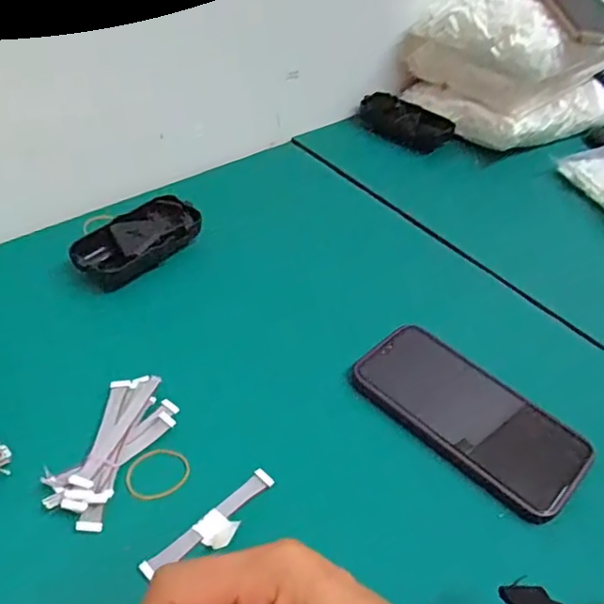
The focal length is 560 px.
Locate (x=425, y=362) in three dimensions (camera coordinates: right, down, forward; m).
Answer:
(0.095, 0.047, 0.432)

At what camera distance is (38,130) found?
0.511 m

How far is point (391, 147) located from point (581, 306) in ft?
1.018

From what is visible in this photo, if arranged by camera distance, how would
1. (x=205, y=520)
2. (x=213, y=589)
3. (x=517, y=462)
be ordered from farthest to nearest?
(x=517, y=462) → (x=205, y=520) → (x=213, y=589)

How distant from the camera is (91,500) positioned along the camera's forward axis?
318 mm

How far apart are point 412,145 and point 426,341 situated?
353mm

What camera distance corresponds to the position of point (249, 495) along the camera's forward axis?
0.338 m

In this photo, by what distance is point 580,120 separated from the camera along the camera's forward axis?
2.351 ft

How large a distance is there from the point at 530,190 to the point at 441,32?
0.212 meters

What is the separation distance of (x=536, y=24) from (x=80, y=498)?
61.6 cm

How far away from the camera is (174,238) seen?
0.487 m

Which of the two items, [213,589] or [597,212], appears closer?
[213,589]

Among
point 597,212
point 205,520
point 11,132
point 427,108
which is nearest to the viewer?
point 205,520

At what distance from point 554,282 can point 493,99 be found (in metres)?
0.244

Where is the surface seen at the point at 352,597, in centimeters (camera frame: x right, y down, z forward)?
(1.8, 10.6, 19.5)

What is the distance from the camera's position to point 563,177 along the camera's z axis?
2.121ft

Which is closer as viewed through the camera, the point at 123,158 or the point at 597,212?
the point at 123,158

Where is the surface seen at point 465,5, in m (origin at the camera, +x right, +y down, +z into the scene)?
(0.179, -0.323, 0.640)

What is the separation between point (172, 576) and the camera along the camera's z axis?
19.2 cm

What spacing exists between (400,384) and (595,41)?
0.415 meters

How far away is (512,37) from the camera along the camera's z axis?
604 mm

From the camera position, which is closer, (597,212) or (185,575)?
(185,575)

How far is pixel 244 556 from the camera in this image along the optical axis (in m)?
0.195
